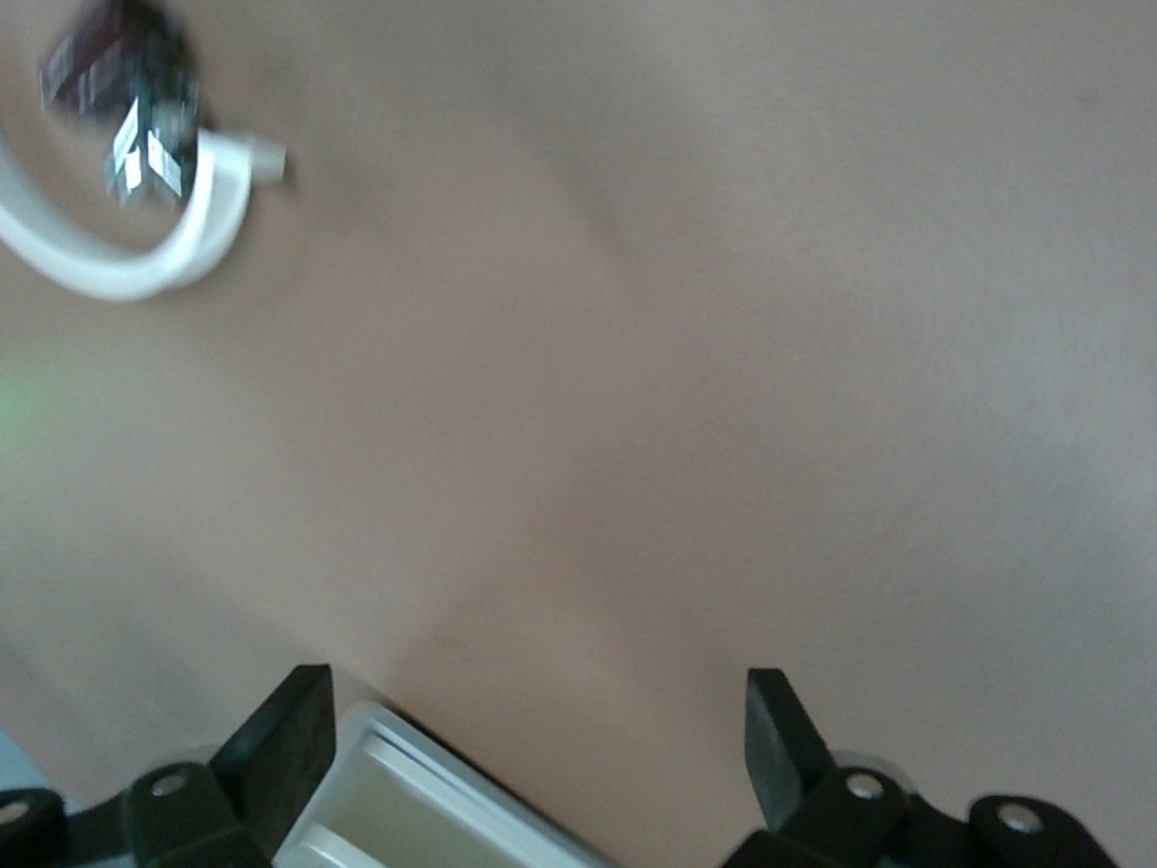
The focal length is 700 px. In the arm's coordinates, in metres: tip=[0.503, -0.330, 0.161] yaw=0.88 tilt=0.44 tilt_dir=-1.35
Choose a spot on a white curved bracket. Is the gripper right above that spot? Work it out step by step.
White curved bracket: pixel (111, 272)
Going straight down, the gripper lands at: (664, 427)
Error right in the picture: about -0.272 m
Error up in the picture: about 0.062 m
Picture right, in the arm's axes = (cos(yaw), sin(yaw)) = (cos(0.88), sin(0.88)) = (0.637, 0.771)
Picture up, in the arm's axes = (-sin(yaw), cos(yaw)) = (-0.771, 0.637)
Move = error right * picture right + error up * picture up = -0.272 * (0.637, 0.771) + 0.062 * (-0.771, 0.637) = (-0.221, -0.170) m
Goal = tip + move = (0.503, -0.330) + (-0.221, -0.170) = (0.282, -0.500) m
Distance to move = sqrt((-0.221)^2 + (-0.170)^2) = 0.279 m
Lined up (within 0.02 m)? 0.279 >= 0.02, so no
